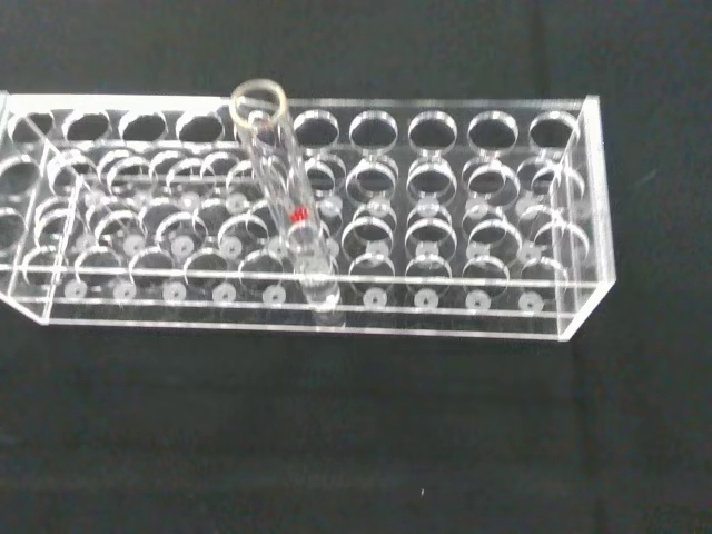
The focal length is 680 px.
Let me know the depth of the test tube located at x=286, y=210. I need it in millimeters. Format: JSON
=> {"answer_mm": 232}
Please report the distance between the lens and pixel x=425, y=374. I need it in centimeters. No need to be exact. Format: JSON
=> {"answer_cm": 31}
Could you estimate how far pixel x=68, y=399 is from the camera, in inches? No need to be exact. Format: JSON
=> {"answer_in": 12}
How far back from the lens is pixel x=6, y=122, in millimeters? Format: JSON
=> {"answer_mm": 288}
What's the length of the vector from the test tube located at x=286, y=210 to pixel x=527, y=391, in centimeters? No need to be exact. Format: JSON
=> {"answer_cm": 14}
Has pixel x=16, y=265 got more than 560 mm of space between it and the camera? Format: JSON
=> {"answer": false}
